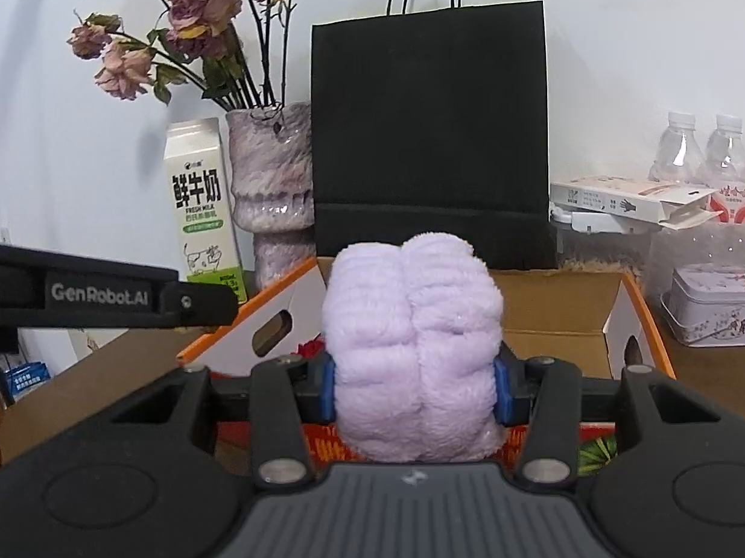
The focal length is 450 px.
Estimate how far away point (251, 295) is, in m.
0.592
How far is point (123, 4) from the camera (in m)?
0.636
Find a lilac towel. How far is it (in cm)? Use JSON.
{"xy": [409, 317], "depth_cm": 11.5}
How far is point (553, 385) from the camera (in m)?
0.087
